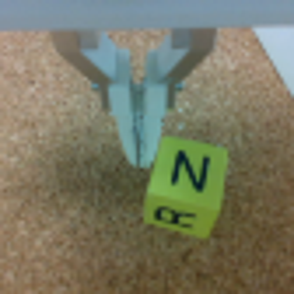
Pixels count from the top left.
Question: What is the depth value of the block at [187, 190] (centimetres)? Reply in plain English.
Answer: Relative to the camera, the block at [187, 190] sits at a depth of 16.9 centimetres.

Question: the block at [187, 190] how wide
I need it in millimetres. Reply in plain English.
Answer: The block at [187, 190] measures 34 millimetres across.

